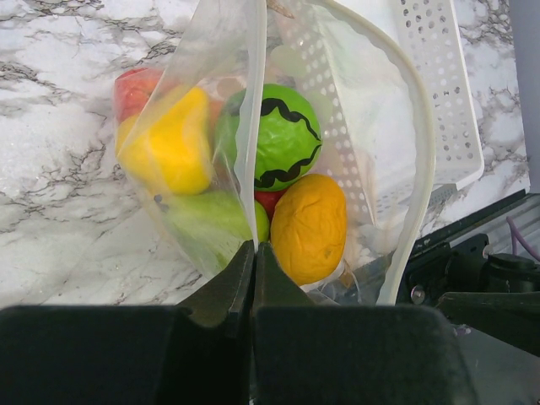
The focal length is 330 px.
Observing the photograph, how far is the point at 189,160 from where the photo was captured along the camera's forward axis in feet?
0.757

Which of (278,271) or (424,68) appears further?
(424,68)

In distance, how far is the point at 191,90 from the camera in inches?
9.67

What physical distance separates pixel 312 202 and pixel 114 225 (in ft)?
0.658

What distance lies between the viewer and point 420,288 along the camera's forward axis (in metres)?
0.502

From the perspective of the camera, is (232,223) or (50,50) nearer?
(232,223)

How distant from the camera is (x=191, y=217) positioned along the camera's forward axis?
0.749ft

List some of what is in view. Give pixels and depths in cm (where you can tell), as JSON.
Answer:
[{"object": "food", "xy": [287, 148], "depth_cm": 22.7}, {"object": "zip-top bag", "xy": [246, 110]}]

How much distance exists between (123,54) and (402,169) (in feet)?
1.256

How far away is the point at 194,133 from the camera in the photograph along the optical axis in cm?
23.6

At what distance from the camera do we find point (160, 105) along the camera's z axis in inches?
9.37

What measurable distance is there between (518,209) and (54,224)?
2.451 feet

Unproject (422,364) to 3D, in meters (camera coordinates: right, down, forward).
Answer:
(0.013, 0.014, 0.029)

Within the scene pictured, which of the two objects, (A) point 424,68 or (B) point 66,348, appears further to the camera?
(A) point 424,68

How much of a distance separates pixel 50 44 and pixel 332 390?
0.367 metres

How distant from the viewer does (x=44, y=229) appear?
0.293 meters

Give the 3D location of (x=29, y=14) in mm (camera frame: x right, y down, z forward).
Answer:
(-210, -165, 283)

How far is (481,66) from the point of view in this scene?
0.562 meters
